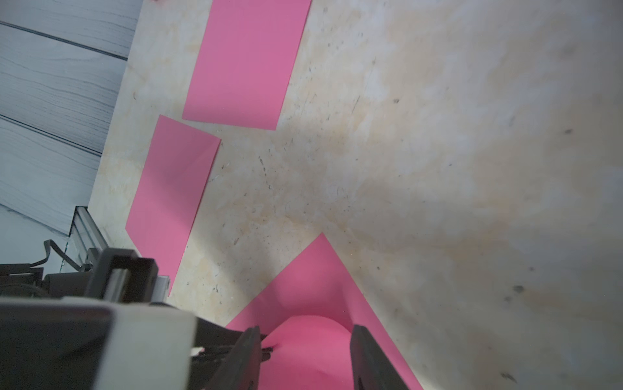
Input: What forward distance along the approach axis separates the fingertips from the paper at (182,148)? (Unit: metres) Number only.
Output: 0.218
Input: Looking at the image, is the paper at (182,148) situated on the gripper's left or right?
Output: left
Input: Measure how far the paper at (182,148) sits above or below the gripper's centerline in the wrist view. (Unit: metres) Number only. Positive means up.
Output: 0.023
